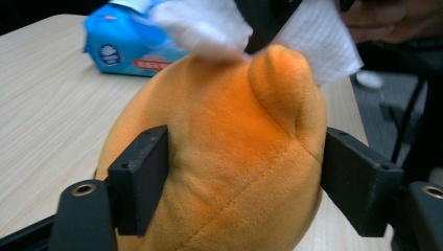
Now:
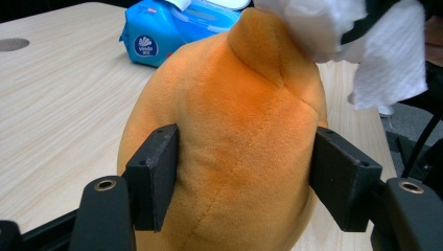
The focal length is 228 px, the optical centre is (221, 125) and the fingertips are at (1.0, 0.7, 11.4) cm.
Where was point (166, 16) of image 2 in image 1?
[126, 21]
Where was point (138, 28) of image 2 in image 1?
[99, 38]
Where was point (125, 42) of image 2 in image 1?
[91, 53]
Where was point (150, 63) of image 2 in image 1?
[118, 71]
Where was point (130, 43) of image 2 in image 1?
[94, 53]
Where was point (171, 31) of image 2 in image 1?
[134, 37]
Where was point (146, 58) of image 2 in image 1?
[113, 66]
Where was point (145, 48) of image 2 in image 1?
[110, 57]
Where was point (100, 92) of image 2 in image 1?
[70, 108]
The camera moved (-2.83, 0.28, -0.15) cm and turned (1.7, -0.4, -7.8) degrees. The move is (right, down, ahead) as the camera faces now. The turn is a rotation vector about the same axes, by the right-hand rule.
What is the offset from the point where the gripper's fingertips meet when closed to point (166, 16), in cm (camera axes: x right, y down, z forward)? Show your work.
Match in image 1: (126, 21)
Lens distortion: small
With the camera's turn undone = (126, 21) rotated by (-1.7, 0.4, 7.8) degrees = (143, 18)
Disparity in x = 143 - 166 = -23 px
Pixels from centre = 143 - 221 = -78 px
Depth = (focal length × move right - pixels from centre × move ahead) / disparity = (228 × (-2.83) - (-78) × (-0.15)) / (-23) = (-645.24 - 11.7) / (-23) = -656.94 / (-23) = 28.6 cm
Right of the camera ≈ -6.9 cm
Down from the camera ≈ -13.9 cm
Offset = (right, down, depth) - fingertips = (-6.9, -13.9, 28.6) - (1.0, 0.7, 11.4) = (-7.9, -14.6, 17.2) cm
Between the fingers? no
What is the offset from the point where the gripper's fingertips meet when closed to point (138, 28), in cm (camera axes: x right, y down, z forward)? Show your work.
Match in image 1: (99, 38)
Lens distortion: small
With the camera's turn undone = (99, 38) rotated by (-1.7, 0.4, 7.8) degrees = (115, 31)
Disparity in x = 115 - 138 = -23 px
Pixels from centre = 115 - 221 = -106 px
Depth = (focal length × move right - pixels from centre × move ahead) / disparity = (228 × (-2.83) - (-106) × (-0.15)) / (-23) = (-645.24 - 15.9) / (-23) = -661.14 / (-23) = 28.7 cm
Right of the camera ≈ -10.6 cm
Down from the camera ≈ -12.3 cm
Offset = (right, down, depth) - fingertips = (-10.6, -12.3, 28.7) - (1.0, 0.7, 11.4) = (-11.6, -13.0, 17.3) cm
Between the fingers? no
